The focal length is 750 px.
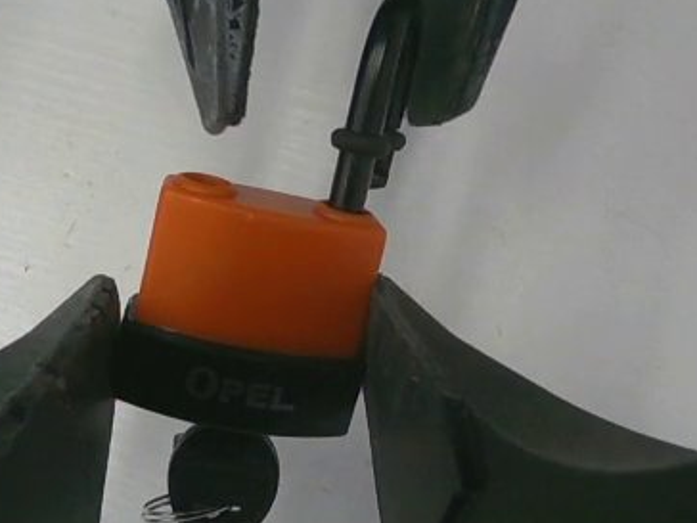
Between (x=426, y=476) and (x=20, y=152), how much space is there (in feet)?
0.71

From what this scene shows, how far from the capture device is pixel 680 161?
0.971ft

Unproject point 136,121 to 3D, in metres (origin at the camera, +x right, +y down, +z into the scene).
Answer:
(-0.079, -0.052, 0.269)

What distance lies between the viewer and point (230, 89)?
13.1cm

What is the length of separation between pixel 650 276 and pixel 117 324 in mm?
213

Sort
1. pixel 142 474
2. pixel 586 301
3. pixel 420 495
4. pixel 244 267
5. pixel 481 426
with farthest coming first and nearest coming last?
1. pixel 586 301
2. pixel 142 474
3. pixel 244 267
4. pixel 420 495
5. pixel 481 426

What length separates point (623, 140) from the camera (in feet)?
0.96

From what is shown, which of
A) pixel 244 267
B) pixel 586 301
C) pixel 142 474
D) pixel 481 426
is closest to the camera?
pixel 481 426

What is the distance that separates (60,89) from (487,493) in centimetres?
24.2

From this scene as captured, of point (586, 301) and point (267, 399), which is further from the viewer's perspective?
point (586, 301)

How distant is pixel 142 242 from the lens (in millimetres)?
262

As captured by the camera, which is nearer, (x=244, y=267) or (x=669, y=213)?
(x=244, y=267)

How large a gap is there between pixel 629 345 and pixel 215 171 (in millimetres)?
160

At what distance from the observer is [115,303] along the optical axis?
13.5 cm

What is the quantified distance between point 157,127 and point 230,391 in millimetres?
163

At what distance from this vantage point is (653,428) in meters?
0.28

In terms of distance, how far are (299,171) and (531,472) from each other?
0.22m

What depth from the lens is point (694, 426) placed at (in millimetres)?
279

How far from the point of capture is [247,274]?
0.13m

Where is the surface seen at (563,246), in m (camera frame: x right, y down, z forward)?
(0.077, -0.006, 0.284)

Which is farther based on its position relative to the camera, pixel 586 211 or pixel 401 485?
pixel 586 211

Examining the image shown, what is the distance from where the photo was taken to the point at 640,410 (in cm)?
27.8

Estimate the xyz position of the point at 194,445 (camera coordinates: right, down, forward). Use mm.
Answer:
(-30, 36, 145)
